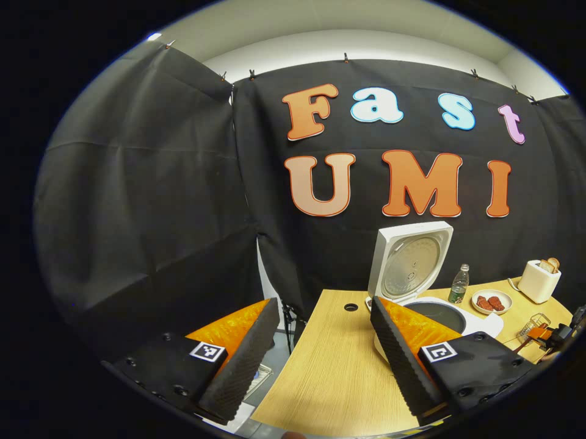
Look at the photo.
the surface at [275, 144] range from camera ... 90.4 cm
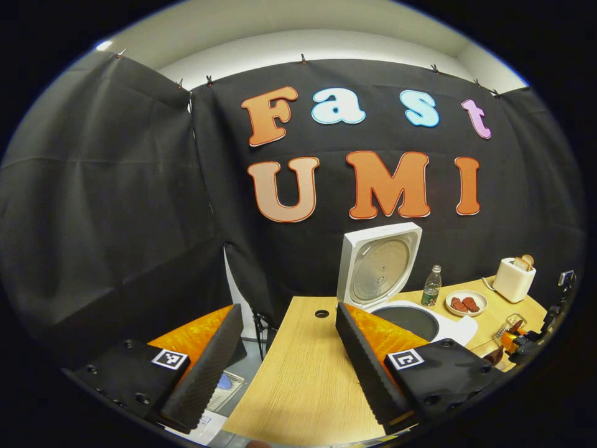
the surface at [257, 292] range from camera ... 106.9 cm
